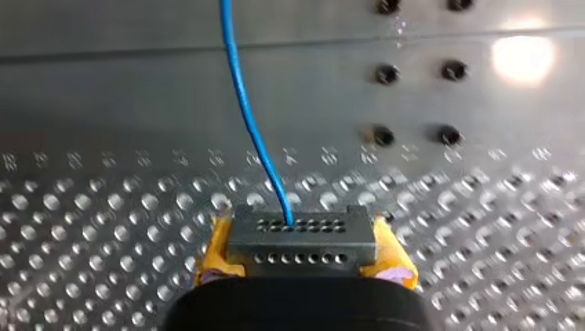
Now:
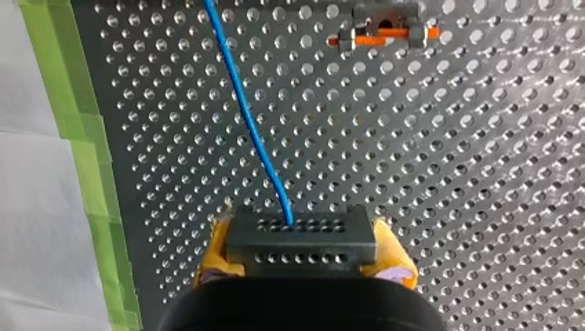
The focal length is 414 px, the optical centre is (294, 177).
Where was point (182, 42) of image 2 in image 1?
out of view
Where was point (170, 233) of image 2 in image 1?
out of view
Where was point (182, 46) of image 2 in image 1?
out of view
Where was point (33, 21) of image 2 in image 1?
out of view
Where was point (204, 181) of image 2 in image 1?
out of view
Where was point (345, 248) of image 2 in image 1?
moved
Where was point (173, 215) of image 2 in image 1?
out of view
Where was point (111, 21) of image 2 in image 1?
out of view
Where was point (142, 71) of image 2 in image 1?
out of view
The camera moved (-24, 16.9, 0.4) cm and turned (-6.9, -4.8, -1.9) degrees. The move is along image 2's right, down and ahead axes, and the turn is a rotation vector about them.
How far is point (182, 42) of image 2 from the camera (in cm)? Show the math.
In image 1: out of view, so can't triangulate
Depth by eye ≈ 33.5 cm
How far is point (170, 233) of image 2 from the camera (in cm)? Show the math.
In image 1: out of view, so can't triangulate
Depth by eye ≈ 42.1 cm
